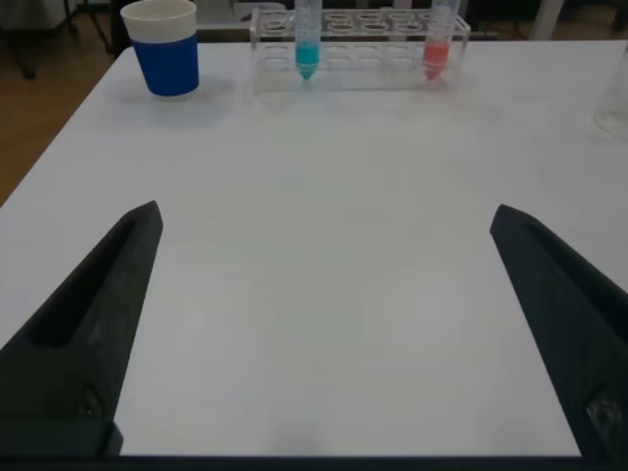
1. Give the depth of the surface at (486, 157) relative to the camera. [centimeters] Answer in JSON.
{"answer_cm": 40.6}
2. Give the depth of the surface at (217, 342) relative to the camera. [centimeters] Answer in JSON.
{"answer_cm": 25.3}
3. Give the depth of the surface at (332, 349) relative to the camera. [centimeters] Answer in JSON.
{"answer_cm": 25.3}
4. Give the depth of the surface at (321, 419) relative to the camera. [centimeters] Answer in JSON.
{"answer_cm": 22.3}
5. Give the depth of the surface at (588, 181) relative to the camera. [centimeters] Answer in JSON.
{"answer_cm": 38.3}
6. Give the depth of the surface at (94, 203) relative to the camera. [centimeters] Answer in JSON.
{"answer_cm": 34.0}
